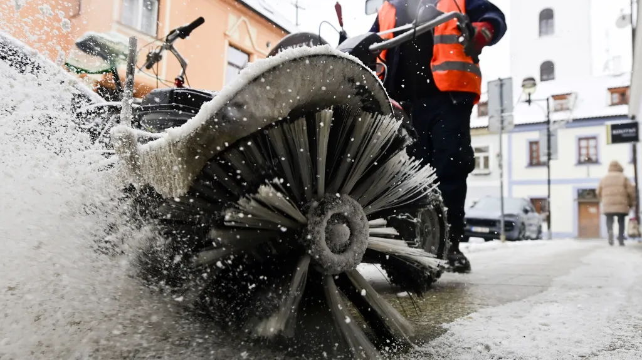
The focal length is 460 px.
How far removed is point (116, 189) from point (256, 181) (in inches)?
14.9

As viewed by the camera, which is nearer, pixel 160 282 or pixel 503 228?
pixel 160 282

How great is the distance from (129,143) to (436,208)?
5.31 ft

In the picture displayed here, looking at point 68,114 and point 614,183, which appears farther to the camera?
point 614,183

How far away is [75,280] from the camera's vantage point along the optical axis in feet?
3.67

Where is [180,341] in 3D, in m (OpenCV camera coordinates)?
(-0.33, 0.38, 1.06)

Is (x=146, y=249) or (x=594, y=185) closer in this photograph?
(x=146, y=249)

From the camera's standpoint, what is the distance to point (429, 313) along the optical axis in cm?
166

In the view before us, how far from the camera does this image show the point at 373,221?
126cm

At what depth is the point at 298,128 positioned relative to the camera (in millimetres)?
1071

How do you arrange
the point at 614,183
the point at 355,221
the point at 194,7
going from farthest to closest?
the point at 614,183 > the point at 194,7 > the point at 355,221

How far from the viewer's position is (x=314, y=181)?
43.4 inches

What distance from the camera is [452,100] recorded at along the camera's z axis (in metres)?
2.64

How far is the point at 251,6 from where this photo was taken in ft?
30.8

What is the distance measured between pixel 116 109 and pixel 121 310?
1.94 ft

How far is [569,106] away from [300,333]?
1160 inches

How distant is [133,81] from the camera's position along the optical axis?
4.38 feet

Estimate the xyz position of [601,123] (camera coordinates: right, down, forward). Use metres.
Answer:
(15.40, -3.10, 25.05)

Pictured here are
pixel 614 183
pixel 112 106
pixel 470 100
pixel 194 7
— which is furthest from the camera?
pixel 614 183

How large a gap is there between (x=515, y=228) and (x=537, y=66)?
20.5 m

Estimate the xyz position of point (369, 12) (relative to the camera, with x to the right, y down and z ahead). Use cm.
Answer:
(30, -103, 282)

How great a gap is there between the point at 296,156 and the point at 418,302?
3.49 feet

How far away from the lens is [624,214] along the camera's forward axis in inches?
403
